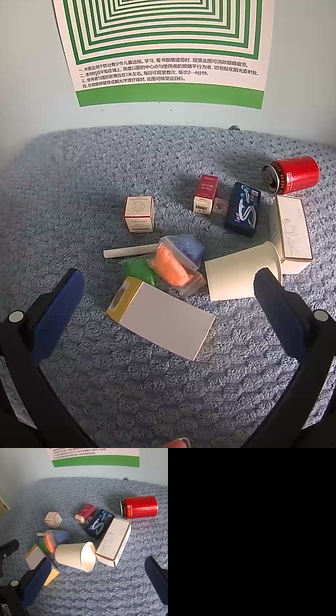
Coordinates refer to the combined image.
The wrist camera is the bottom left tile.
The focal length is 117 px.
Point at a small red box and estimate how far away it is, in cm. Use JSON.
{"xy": [85, 513], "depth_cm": 37.3}
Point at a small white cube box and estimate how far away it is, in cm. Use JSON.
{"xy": [53, 519], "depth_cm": 36.6}
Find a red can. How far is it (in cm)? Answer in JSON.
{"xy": [140, 506], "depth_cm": 30.8}
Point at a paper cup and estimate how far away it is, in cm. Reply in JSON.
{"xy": [77, 556], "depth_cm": 24.3}
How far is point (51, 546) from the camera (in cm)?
30.3
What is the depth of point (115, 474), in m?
0.51
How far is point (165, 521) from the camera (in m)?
0.32
